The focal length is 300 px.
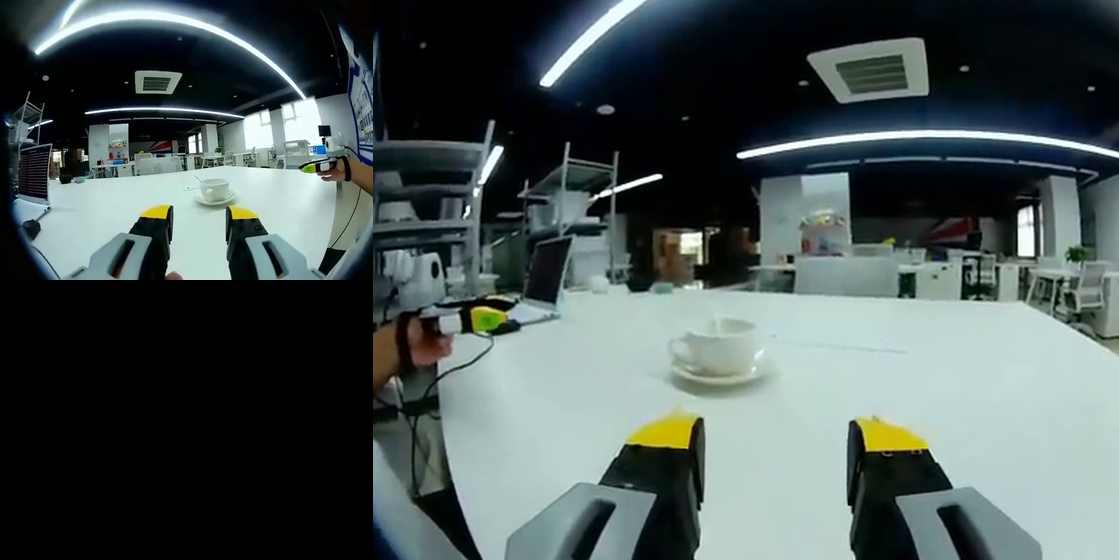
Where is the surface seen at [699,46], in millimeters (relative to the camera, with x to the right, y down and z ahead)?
(-431, -1914, 1923)

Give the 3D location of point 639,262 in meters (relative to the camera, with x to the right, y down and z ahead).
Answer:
(-2.025, -0.333, 5.448)

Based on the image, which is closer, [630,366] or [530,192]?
[630,366]

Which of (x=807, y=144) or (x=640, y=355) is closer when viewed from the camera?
(x=640, y=355)

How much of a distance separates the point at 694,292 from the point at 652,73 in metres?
2.280

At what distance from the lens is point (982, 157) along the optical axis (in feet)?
11.794

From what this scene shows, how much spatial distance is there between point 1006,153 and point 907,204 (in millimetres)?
2134

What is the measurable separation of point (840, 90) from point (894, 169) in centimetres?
301.2

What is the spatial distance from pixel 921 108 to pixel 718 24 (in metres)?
2.311

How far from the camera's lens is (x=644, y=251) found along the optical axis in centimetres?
546.1

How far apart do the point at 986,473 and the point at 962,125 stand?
159.70 inches

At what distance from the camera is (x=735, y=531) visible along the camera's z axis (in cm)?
14.2

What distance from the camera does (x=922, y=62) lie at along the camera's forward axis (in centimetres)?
158.7

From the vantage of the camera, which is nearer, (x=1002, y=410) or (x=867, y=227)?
(x=1002, y=410)

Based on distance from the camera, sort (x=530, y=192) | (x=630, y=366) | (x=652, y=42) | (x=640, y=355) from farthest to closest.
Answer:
(x=530, y=192) → (x=652, y=42) → (x=640, y=355) → (x=630, y=366)

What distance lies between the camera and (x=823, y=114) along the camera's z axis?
3109 mm

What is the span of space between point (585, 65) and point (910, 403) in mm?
3122

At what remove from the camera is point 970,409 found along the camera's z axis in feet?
0.783

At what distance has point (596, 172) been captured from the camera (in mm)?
2609

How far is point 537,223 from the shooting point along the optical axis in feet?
9.344

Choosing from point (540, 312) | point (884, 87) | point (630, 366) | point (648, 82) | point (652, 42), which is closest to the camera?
point (630, 366)

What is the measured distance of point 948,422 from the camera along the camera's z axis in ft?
0.750

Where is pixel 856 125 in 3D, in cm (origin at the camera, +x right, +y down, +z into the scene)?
(136.3, -196.9, 326.3)
